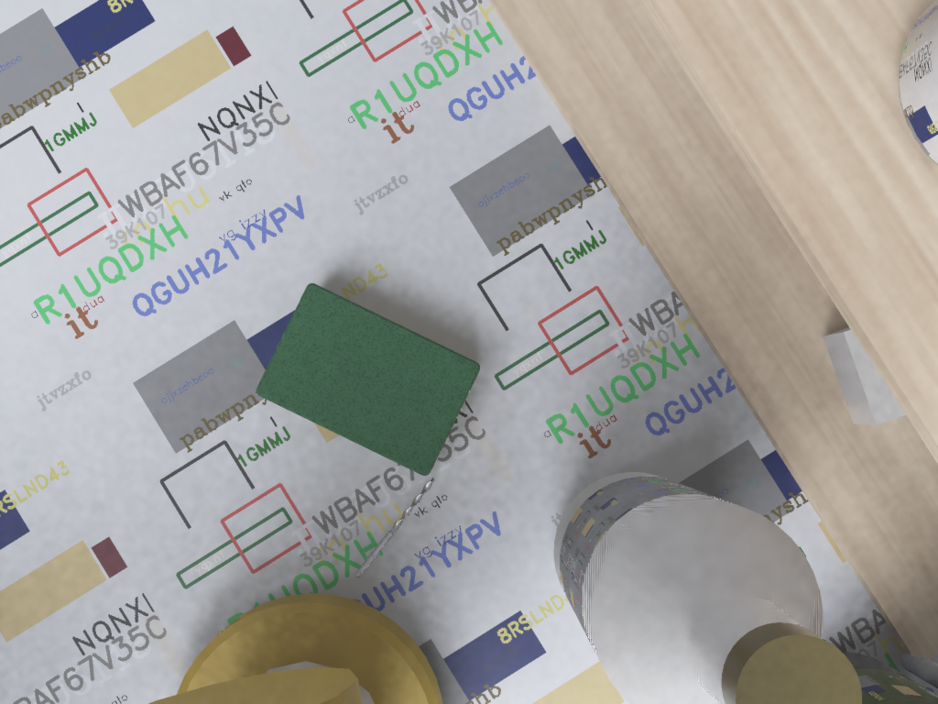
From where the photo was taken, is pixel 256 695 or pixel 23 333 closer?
pixel 256 695

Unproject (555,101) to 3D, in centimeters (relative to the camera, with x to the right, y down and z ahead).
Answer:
(4.1, -12.0, 60.4)

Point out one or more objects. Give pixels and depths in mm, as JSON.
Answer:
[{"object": "sponge", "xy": [368, 379], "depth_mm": 571}]

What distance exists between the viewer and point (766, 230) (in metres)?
0.596

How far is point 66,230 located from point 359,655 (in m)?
0.245

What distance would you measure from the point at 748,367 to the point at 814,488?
0.210 ft

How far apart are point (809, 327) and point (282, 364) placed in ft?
0.806

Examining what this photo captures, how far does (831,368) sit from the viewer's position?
59.3 cm

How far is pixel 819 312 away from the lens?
0.594 metres

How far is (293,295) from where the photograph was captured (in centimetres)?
60.5

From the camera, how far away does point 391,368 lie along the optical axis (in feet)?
1.874

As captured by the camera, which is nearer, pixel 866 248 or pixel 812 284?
pixel 866 248

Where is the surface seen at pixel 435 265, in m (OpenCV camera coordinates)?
(-0.016, -0.041, 0.606)

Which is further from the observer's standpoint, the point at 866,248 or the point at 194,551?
the point at 194,551

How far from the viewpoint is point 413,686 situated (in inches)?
22.16

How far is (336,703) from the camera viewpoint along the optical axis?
398 mm

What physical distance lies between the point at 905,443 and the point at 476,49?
0.276m

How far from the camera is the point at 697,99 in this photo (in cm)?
59.9
